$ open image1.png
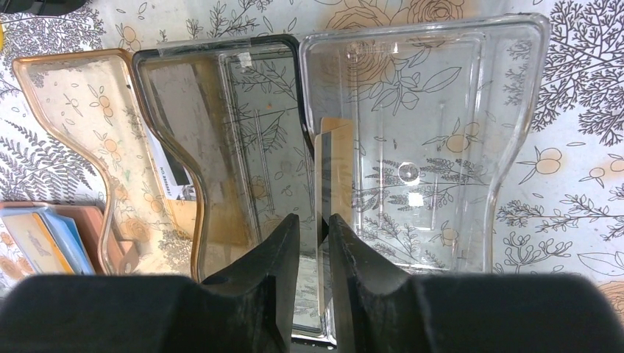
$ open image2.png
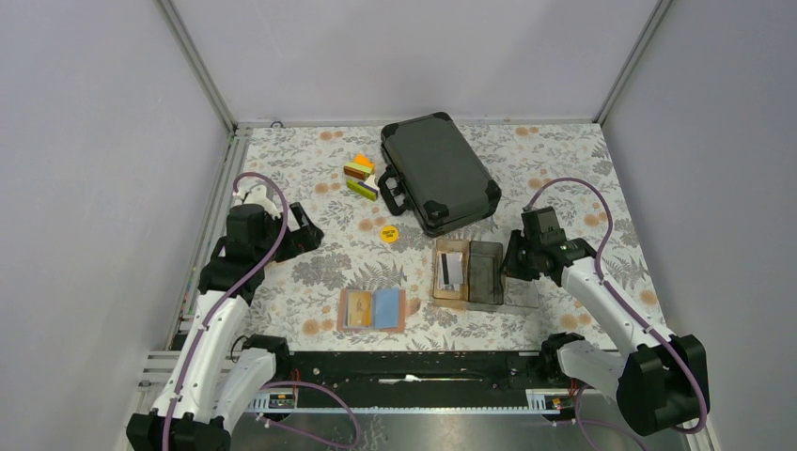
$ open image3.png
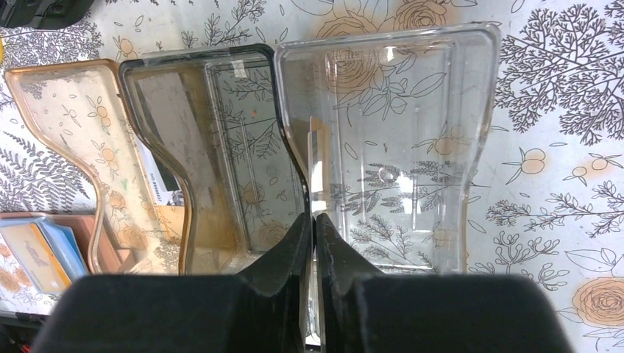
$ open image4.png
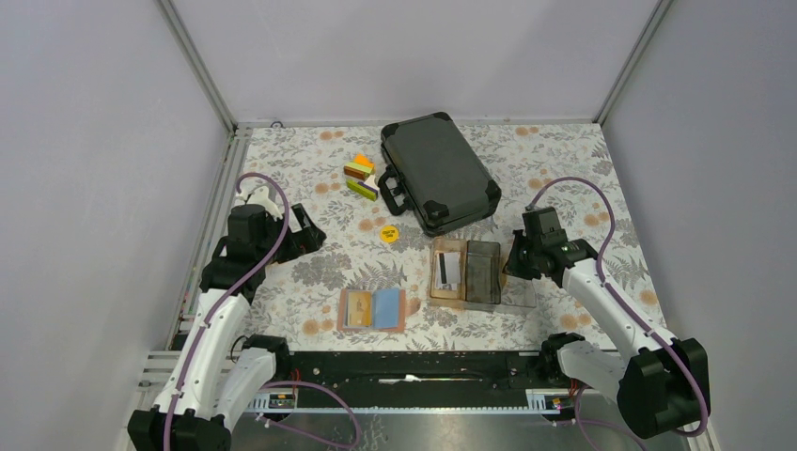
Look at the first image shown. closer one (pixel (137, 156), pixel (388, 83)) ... Pixel (388, 83)
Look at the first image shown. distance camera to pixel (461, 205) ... 19.2cm
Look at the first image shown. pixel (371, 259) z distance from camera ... 8.9cm
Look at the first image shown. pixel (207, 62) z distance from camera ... 19.1cm
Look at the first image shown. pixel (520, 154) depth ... 17.1cm
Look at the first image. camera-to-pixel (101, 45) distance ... 22.0cm
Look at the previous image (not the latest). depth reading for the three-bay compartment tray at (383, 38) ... 16.7cm
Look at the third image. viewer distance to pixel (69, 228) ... 28.6cm
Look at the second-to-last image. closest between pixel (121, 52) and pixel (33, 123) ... Pixel (121, 52)
